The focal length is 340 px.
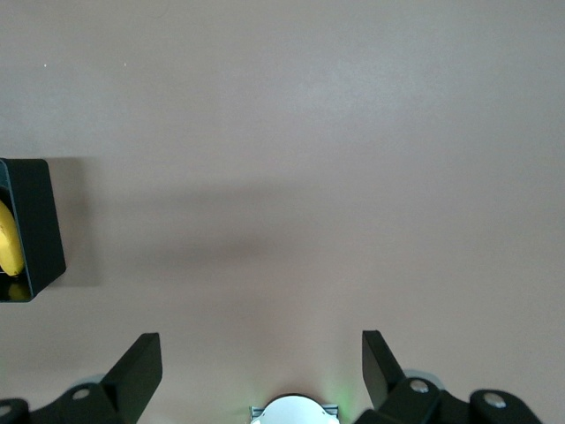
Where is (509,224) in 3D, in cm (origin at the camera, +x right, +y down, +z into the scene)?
(40.5, 2.1, 60.9)

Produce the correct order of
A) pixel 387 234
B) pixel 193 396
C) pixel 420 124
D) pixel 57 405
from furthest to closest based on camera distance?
pixel 193 396 > pixel 387 234 > pixel 420 124 > pixel 57 405

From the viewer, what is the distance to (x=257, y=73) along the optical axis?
569 mm

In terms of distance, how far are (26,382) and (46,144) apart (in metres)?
0.525

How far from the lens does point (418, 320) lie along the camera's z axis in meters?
0.660

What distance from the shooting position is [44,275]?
60.2 centimetres

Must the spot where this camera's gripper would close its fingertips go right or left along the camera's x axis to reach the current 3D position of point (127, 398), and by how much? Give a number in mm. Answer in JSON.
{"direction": "left", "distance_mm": 44}

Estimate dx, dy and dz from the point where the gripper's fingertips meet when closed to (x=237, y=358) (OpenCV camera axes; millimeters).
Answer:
(-85, 237, 534)

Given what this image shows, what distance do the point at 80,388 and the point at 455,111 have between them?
624mm

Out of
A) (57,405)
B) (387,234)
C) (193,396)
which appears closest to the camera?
(57,405)

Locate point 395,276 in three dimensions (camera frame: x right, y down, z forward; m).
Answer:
(0.209, 0.120, 0.642)

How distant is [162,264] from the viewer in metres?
0.658

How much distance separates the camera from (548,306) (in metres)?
0.641

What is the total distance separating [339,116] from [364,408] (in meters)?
0.595

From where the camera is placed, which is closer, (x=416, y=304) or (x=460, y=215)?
(x=460, y=215)

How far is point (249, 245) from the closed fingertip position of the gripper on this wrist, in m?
0.479

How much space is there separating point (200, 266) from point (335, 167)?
313 mm

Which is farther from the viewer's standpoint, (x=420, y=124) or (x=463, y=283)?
(x=463, y=283)

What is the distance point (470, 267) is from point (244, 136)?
0.476 metres

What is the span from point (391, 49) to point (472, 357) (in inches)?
23.64

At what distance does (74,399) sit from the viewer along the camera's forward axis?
100 millimetres

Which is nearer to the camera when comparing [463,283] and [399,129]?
[399,129]

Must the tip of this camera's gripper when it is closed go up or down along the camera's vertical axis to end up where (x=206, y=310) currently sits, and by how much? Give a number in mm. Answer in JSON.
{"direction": "down", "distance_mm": 133}

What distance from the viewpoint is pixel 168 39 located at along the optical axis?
0.563m

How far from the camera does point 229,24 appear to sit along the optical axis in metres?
0.553

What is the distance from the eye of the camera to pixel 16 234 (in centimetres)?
59.4

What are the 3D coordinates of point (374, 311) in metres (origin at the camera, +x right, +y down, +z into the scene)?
(0.174, 0.190, 0.660)
